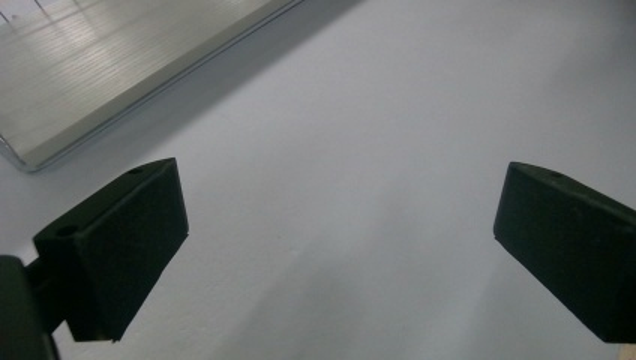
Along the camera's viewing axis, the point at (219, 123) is 20.0 cm out.
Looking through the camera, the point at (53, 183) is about 17.9 cm away.
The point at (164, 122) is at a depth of 20.3 cm.
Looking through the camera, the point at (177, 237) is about 9.0 cm away.
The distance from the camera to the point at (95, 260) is 6.2 cm.
